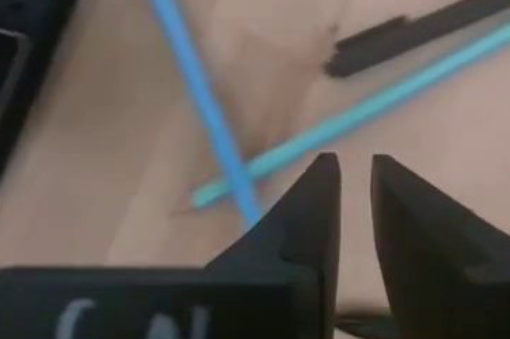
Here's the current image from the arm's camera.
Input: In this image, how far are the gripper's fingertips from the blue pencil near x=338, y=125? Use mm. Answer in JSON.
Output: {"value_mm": 65}
